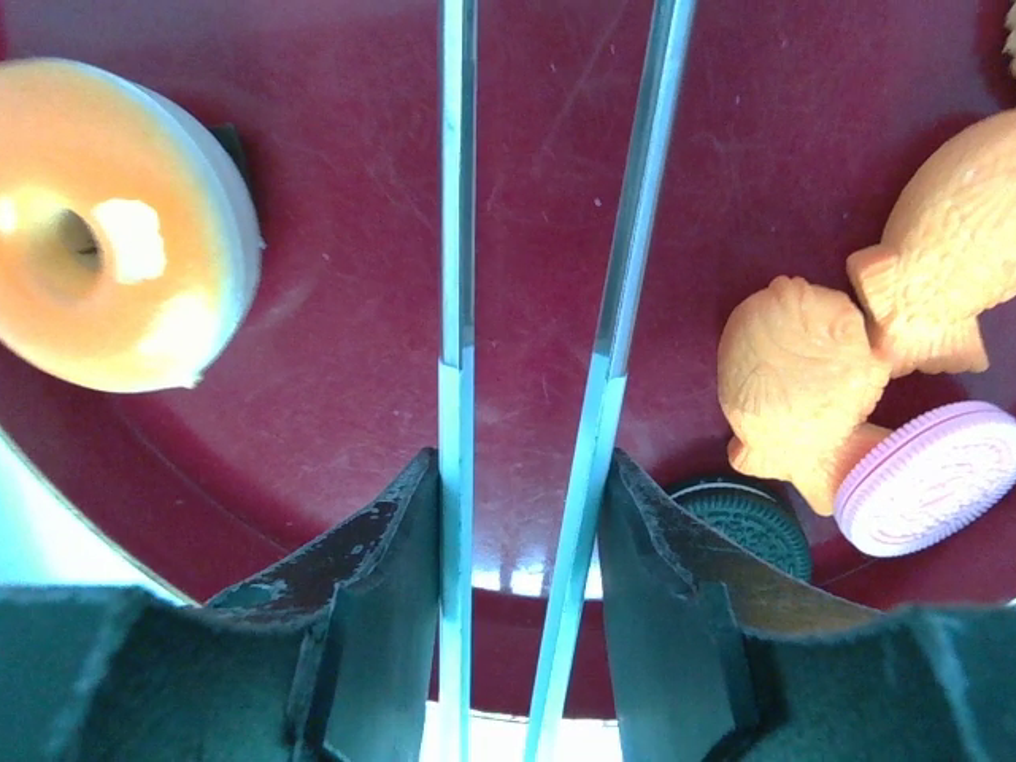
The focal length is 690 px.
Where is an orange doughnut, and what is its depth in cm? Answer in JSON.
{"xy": [83, 223], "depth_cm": 14.0}
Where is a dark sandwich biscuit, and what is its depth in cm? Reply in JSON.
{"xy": [742, 516], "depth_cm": 16.8}
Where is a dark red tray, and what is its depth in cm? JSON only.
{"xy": [329, 365], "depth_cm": 17.7}
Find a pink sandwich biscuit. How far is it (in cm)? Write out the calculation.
Location: (932, 477)
Endpoints: (845, 539), (1015, 417)
Size in pixels = √((1015 − 845)² + (539 − 417)²) = 209 px
Actual size ≈ 4.5 cm
Distance = focal length × actual size ÷ size in pixels = 690 × 4.5 ÷ 209 = 14.9 cm
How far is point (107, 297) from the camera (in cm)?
13.8
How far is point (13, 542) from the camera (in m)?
0.207
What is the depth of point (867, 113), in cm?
14.6
